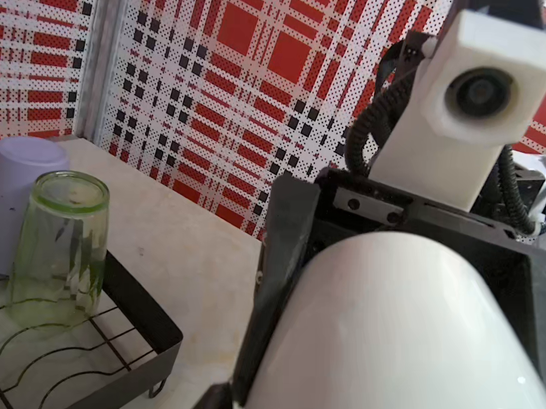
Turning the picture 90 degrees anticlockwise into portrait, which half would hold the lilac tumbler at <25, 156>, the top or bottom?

Bottom.

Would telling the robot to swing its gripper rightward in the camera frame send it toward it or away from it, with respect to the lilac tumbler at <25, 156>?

Away from it.

